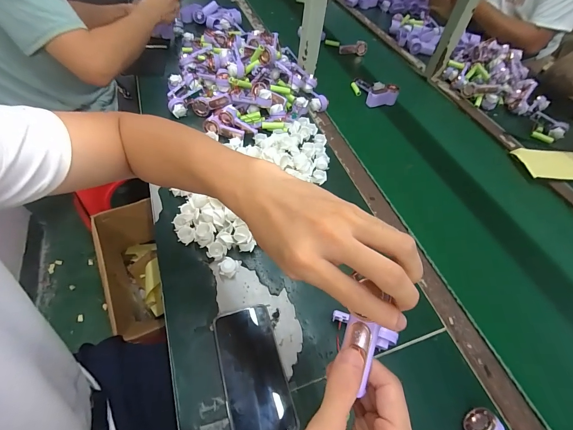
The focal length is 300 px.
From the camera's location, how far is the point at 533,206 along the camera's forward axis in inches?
25.95

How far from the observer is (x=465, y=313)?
1.571ft

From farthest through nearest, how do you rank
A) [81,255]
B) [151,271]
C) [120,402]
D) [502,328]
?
1. [81,255]
2. [151,271]
3. [502,328]
4. [120,402]

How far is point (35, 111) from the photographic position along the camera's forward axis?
271 millimetres

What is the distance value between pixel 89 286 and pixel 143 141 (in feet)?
3.697

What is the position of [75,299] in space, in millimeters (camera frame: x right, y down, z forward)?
(-808, 321, 1133)

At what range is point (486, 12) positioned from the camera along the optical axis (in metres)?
1.077

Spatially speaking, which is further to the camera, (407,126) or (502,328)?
(407,126)

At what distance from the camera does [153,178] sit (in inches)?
14.01

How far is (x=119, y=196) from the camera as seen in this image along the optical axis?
4.672ft

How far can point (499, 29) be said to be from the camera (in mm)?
1077

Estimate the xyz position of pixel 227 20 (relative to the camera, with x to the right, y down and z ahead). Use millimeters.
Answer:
(-178, -586, 894)

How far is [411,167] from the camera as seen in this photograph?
68.6 centimetres

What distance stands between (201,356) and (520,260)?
0.543 meters

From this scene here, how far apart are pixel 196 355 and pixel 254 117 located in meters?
0.514

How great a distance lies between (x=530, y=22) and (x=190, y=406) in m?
1.452

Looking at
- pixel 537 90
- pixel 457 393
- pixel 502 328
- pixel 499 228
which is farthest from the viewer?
pixel 537 90

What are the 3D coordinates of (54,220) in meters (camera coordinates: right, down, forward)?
(-1.033, 0.026, 1.316)

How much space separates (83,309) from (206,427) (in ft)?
3.367

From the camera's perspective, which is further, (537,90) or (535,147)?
(537,90)

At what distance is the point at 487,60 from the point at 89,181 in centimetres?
101.7

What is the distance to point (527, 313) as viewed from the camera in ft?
1.586

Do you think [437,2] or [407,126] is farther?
[437,2]
